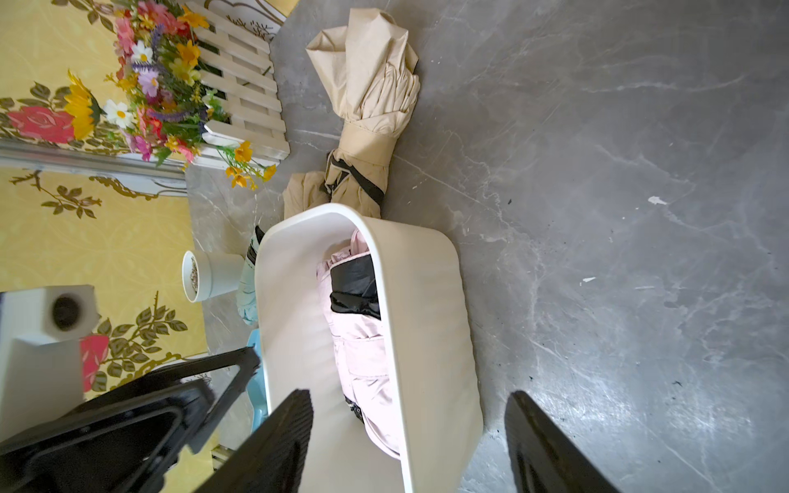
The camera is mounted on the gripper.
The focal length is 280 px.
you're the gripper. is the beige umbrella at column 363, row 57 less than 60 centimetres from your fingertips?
Yep
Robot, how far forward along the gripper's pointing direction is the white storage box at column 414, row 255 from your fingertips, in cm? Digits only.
12.1
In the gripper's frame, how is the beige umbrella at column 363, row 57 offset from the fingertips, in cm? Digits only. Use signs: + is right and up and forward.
-3.8, 12.0, 23.2
